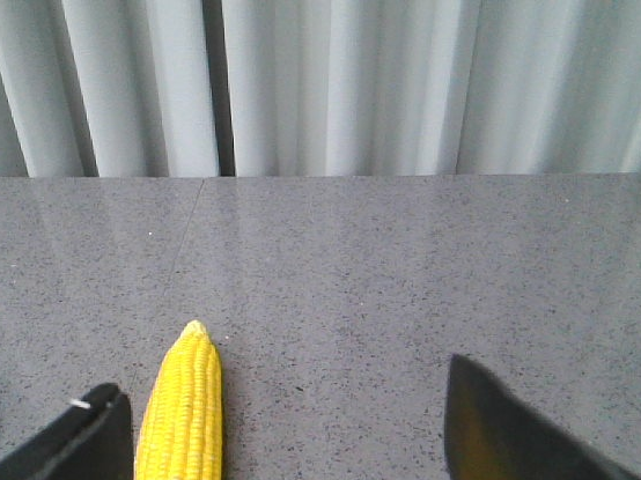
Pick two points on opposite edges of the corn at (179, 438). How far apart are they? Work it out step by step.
Actual size ≈ 4.7 cm
Edge pixels: (140, 436), (221, 441)
Size in pixels = √((221 - 140)² + (441 - 436)²) = 81 px
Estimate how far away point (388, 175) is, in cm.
72.7
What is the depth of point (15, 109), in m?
0.675
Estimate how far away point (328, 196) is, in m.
0.664
